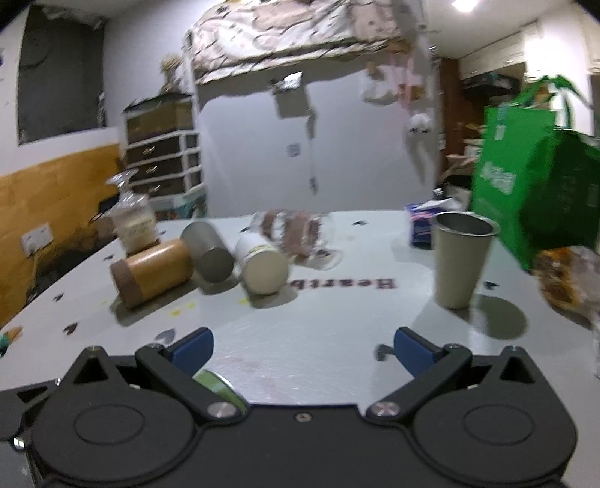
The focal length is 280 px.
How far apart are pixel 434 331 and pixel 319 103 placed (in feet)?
3.727

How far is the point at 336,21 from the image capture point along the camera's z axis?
0.886 meters

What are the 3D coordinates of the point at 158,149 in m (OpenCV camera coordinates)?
(-0.661, -0.494, 1.051)

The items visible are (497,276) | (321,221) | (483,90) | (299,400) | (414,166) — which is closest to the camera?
(299,400)

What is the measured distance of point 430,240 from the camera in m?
0.467

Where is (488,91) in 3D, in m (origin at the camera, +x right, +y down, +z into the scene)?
(2.028, -1.877, 2.163)

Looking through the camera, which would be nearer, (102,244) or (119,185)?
(119,185)

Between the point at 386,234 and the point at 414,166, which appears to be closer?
the point at 386,234

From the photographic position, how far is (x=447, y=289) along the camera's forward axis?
1.000ft

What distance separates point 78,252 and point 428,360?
49.11 inches

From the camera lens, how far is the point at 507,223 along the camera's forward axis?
1.263 feet

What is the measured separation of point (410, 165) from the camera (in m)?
1.169

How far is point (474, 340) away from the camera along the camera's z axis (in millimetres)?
255

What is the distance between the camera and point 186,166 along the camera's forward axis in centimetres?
111.6

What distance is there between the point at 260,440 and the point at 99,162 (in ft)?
5.377

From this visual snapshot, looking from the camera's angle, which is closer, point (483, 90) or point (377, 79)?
point (377, 79)

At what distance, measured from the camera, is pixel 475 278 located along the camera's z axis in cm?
28.5

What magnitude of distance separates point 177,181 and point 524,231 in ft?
4.058

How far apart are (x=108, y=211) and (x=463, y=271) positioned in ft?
4.854

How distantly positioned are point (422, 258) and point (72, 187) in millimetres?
1457

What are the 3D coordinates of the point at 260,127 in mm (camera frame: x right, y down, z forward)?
(-211, -616, 1183)

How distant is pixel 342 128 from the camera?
1143mm

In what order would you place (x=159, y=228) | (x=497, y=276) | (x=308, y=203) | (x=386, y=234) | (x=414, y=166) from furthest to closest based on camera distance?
1. (x=308, y=203)
2. (x=414, y=166)
3. (x=159, y=228)
4. (x=386, y=234)
5. (x=497, y=276)
